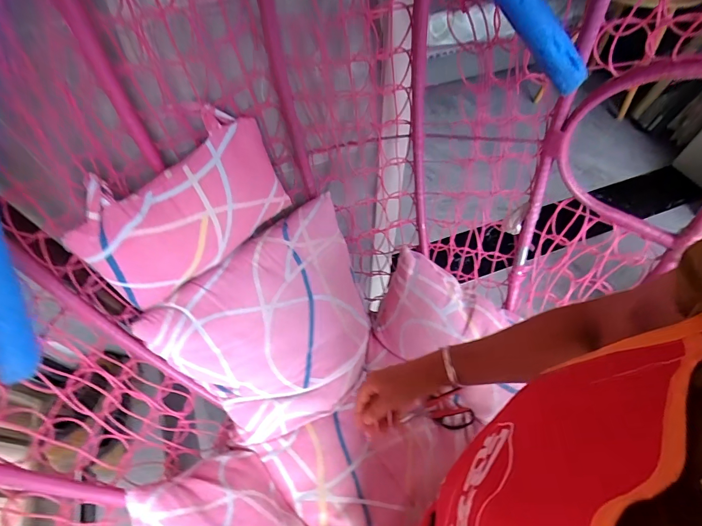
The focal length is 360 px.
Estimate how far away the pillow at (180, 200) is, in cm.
58.3
